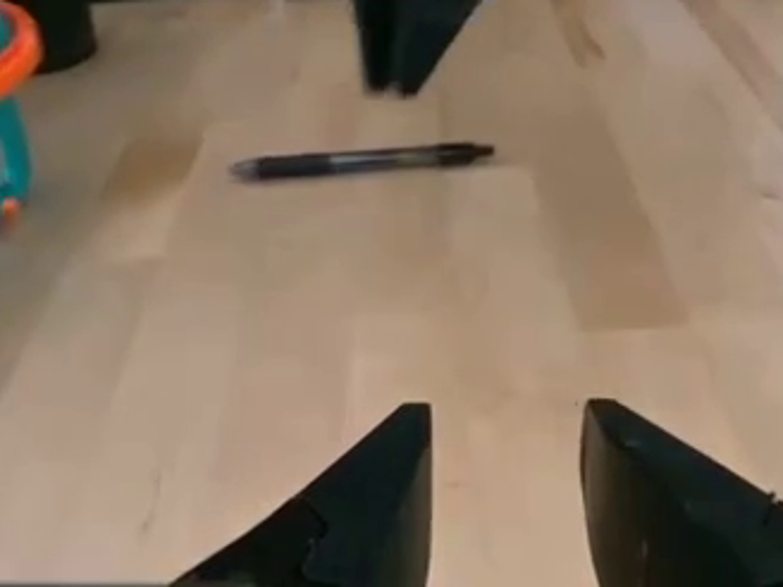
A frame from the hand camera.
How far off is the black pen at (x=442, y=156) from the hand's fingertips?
33.0cm
